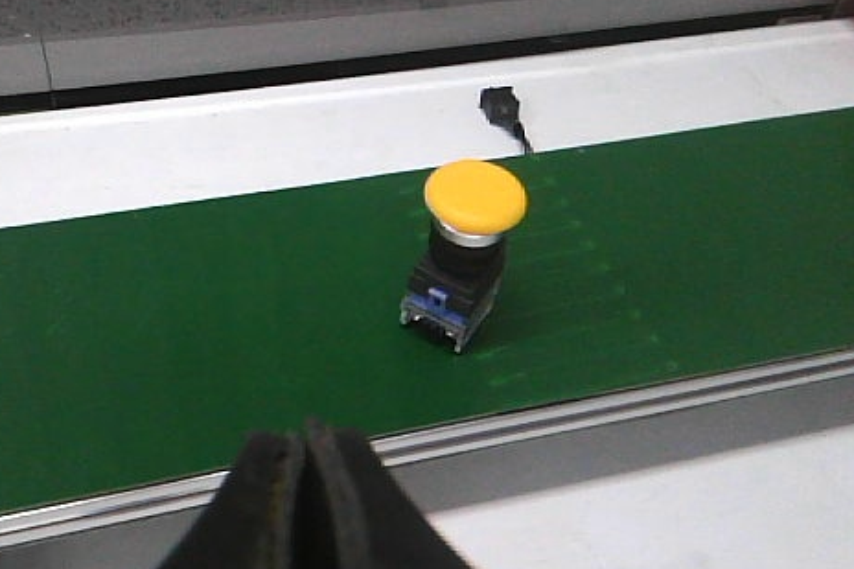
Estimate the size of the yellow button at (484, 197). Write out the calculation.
True size ≈ 3.5 cm
Edges: (426, 197), (525, 197)
Size in pixels = 525 - 426 = 99 px
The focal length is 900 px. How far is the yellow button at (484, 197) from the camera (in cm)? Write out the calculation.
Distance = focal length * true size / size in pixels = 900 * 3.5 / 99 = 31.8 cm
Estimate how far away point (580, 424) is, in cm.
37.9
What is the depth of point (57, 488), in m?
0.335
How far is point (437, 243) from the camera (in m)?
0.342
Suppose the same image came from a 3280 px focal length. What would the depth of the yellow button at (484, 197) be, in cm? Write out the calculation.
Distance = focal length * true size / size in pixels = 3280 * 3.5 / 99 = 116.0 cm
